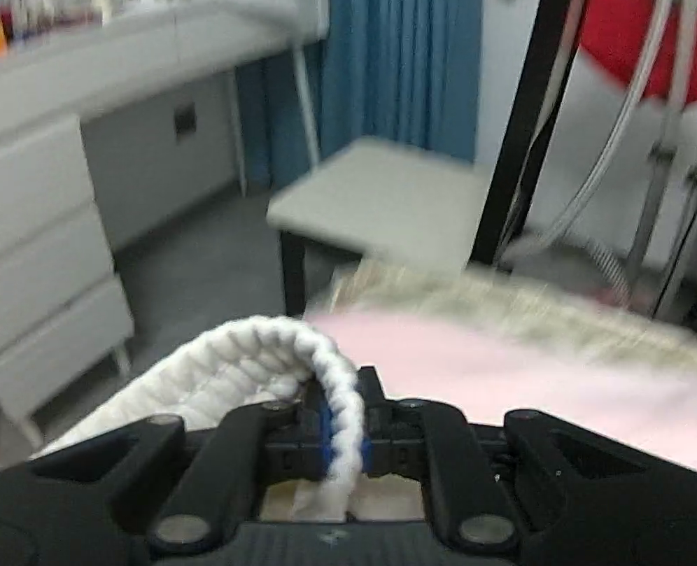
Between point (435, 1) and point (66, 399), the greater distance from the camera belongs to point (435, 1).
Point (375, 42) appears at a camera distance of 1516 mm.
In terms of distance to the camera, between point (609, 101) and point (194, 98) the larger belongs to point (194, 98).
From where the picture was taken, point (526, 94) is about 654 mm away.
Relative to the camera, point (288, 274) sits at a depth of 1069 mm.
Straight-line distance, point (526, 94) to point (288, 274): 605 mm.
